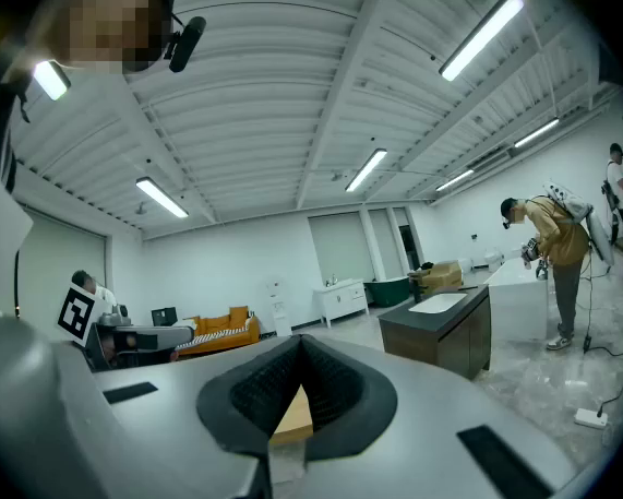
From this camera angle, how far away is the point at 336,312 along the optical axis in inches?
129.09

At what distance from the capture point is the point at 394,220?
15.270 feet

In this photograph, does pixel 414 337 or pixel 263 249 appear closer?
pixel 414 337

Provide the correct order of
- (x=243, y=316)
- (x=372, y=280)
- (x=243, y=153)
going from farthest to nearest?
(x=372, y=280)
(x=243, y=316)
(x=243, y=153)

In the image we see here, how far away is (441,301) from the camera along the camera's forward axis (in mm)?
1052

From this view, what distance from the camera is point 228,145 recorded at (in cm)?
177.4

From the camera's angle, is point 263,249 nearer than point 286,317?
No

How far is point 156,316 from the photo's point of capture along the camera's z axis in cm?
248.7

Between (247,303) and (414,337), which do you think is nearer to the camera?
(414,337)

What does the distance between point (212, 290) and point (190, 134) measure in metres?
3.007

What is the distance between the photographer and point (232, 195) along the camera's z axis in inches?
114.75

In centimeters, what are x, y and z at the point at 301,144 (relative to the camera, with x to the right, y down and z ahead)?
(-12.7, -149.0, 213.3)

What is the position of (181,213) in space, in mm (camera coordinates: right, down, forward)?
(-2117, -612, 2245)

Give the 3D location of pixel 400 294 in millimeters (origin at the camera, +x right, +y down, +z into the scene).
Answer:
(2133, 1045, 3594)

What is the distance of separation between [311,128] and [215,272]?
3311 mm

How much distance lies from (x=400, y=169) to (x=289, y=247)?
9.545ft

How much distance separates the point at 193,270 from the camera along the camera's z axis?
3.204 metres

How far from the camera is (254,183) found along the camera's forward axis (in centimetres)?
276.7

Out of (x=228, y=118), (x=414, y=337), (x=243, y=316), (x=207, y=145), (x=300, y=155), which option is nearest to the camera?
(x=414, y=337)

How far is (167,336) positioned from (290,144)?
2484 millimetres

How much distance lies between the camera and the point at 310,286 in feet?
12.225

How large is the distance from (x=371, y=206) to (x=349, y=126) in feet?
9.776

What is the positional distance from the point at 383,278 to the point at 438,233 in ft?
9.194
